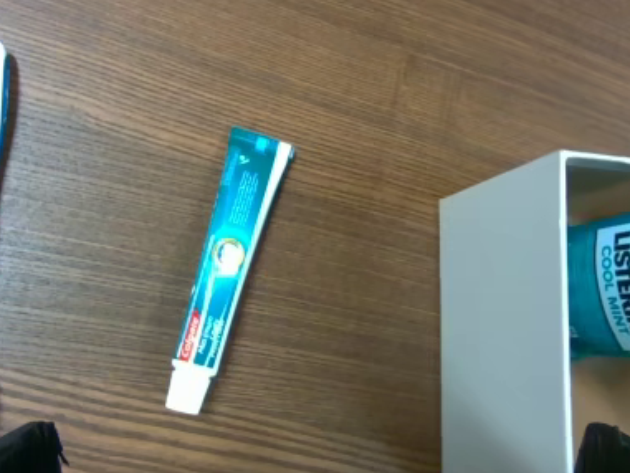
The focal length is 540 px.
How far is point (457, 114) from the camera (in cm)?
32.3
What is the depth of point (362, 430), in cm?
28.5
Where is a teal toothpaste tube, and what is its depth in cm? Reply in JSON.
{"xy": [260, 156], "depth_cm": 27.6}
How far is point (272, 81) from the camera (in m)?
0.29
